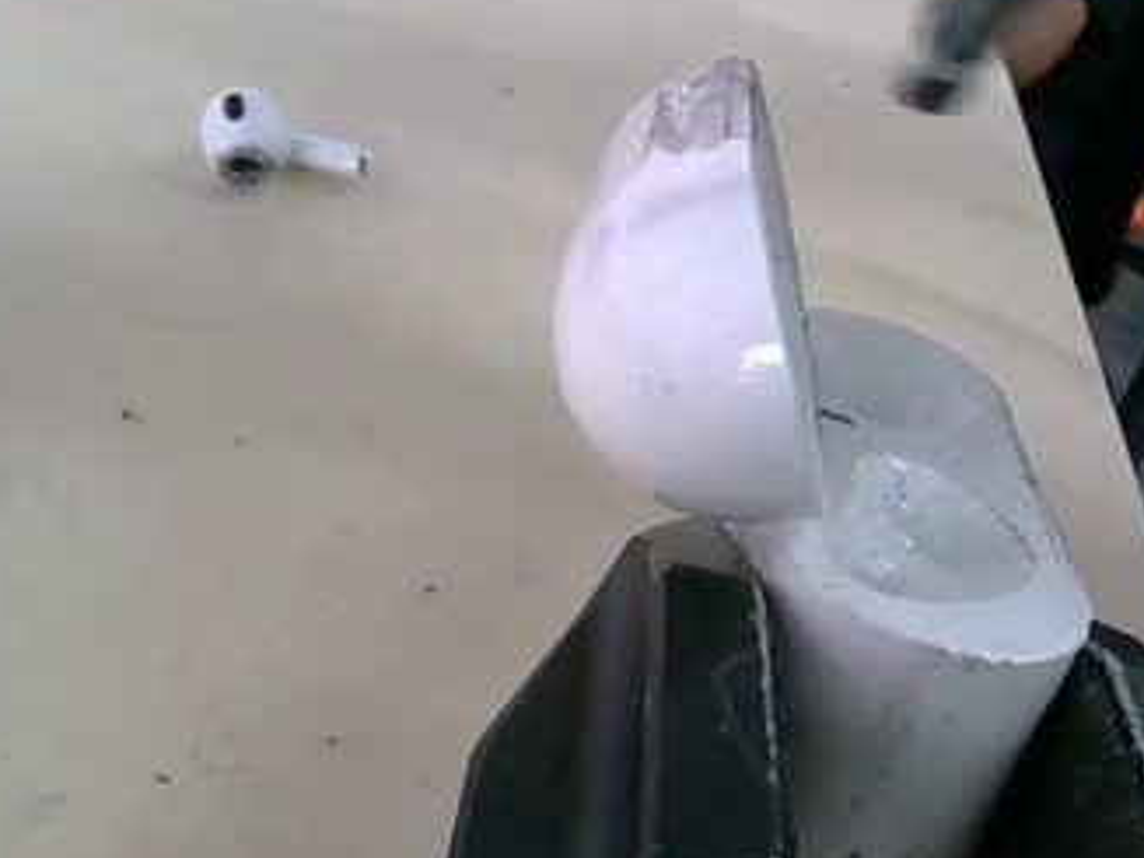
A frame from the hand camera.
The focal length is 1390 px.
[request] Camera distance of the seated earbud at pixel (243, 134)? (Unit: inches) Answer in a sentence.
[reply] The depth of the seated earbud at pixel (243, 134) is 10.3 in.
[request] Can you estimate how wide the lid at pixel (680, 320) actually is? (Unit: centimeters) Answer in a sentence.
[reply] The lid at pixel (680, 320) is roughly 1.3 cm across.
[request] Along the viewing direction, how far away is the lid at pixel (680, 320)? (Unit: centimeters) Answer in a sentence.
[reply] Along the camera's viewing axis, the lid at pixel (680, 320) is 7.2 cm out.
